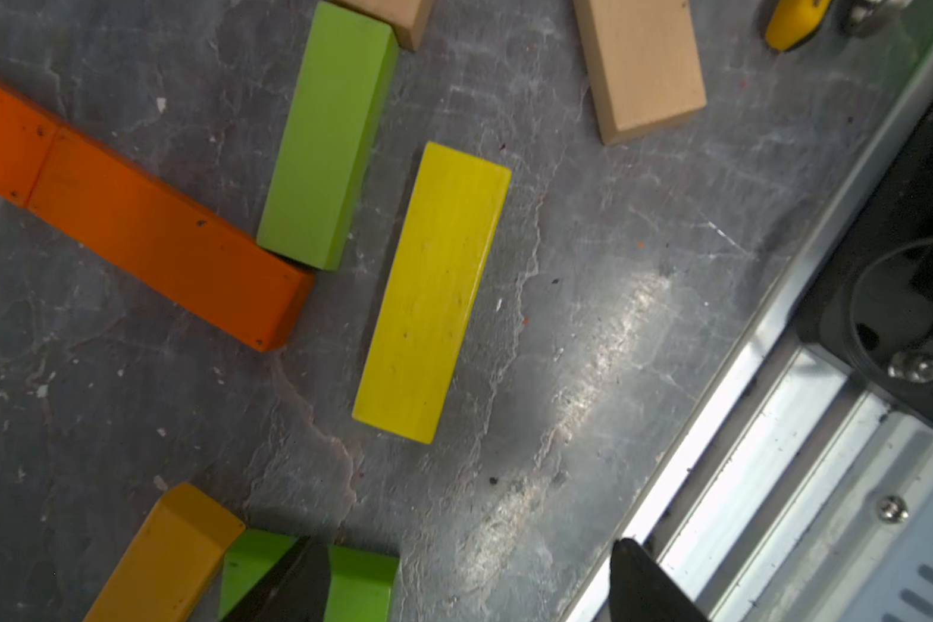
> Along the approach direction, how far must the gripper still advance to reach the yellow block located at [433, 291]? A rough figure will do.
~6 cm
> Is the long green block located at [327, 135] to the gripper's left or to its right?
Left
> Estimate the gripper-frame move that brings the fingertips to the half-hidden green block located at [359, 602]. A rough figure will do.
Left by 4 cm; down by 5 cm; forward by 2 cm
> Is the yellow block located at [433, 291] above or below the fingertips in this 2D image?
Above
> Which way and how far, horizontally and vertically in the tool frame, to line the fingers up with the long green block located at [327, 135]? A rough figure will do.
Left by 4 cm; up by 8 cm
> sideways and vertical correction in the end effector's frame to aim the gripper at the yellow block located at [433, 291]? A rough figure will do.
Left by 1 cm; up by 4 cm
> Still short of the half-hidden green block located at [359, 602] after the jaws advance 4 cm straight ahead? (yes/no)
No
